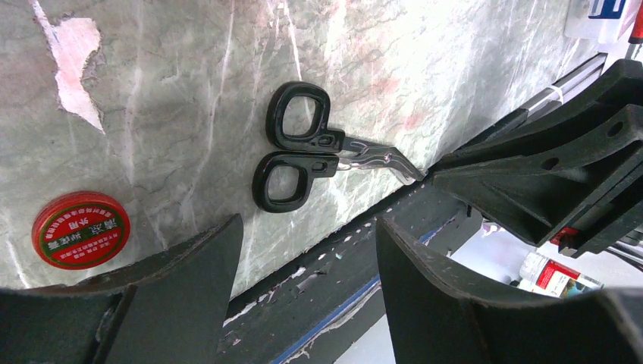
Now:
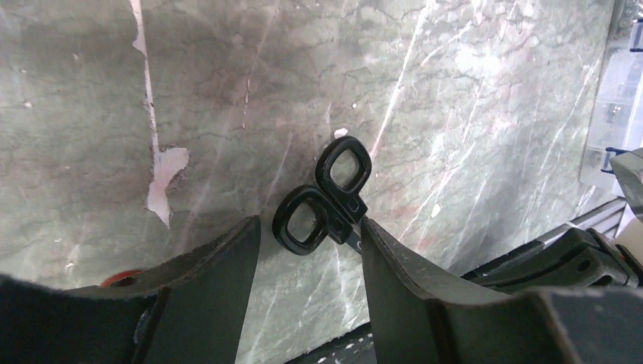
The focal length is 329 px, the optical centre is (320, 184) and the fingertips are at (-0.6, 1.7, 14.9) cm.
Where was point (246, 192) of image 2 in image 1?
[192, 77]
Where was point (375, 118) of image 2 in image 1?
out of view
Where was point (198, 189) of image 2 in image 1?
[127, 78]
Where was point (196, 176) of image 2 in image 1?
[118, 59]
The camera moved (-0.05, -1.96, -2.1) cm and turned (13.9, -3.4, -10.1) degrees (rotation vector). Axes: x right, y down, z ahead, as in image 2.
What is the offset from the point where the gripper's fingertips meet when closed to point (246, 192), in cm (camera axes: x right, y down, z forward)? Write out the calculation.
In image 1: (192, 77)
Lens distortion: small
Corrected for the turn = (192, 77) rotated by (-13.9, 3.4, 10.1) degrees = (232, 144)
Disparity in y = 144 - 192 = -48 px
Pixels from centre = 144 - 184 = -40 px
Depth = (focal length * move down - pixels from centre * move ahead) / disparity = (329 * (-1.96) - (-40) * (-2.1)) / (-48) = (-644.84 - 84) / (-48) = -728.84 / (-48) = 15.2 cm
Right of the camera = (x - centre x) * depth / focal length = (246 - 320) * 15.2 / 329 = -3.4 cm
Down from the camera = (y - centre y) * depth / focal length = (192 - 184) * 15.2 / 329 = 0.4 cm
From the fingertips = (right, down, depth) - fingertips = (-3.4, 0.4, 15.2) - (-0.6, 1.7, 14.9) = (-2.8, -1.3, 0.3) cm
Between the fingers? maybe
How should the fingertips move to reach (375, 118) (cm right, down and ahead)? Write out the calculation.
In image 1: out of view, so can't triangulate
Depth by eye ~ 17.5 cm
Right of the camera = (x - centre x) * depth / focal length = (375 - 320) * 17.5 / 329 = 2.9 cm
Down from the camera = (y - centre y) * depth / focal length = (118 - 184) * 17.5 / 329 = -3.5 cm
From the fingertips = (right, down, depth) - fingertips = (2.9, -3.5, 17.5) - (-0.6, 1.7, 14.9) = (3.5, -5.2, 2.6) cm
Between the fingers? no
